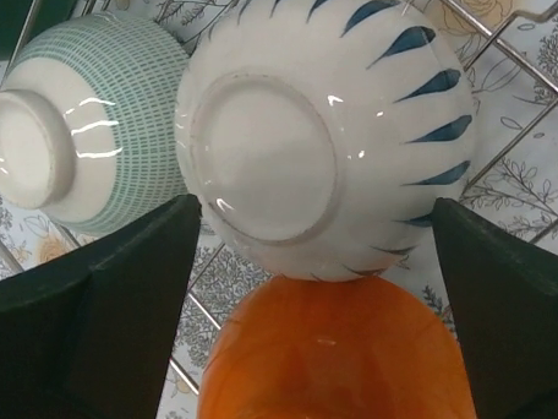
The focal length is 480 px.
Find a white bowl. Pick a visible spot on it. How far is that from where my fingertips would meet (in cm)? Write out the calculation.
Where the fingertips would meet: at (315, 208), depth ~ 14.9 cm
White bowl: at (324, 103), depth ~ 13.5 cm
Forward = object depth - fingertip depth = 13.5 - 14.9 = -1.4 cm
Right of the fingertips ~ 0.3 cm
Down from the fingertips ~ -3.1 cm
Total distance = sqrt(forward**2 + right**2 + down**2) = sqrt((-1.4)**2 + 0.3**2 + (-3.1)**2) = 3.4 cm
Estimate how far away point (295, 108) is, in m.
0.137
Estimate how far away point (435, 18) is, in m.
0.194
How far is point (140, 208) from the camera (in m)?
0.197
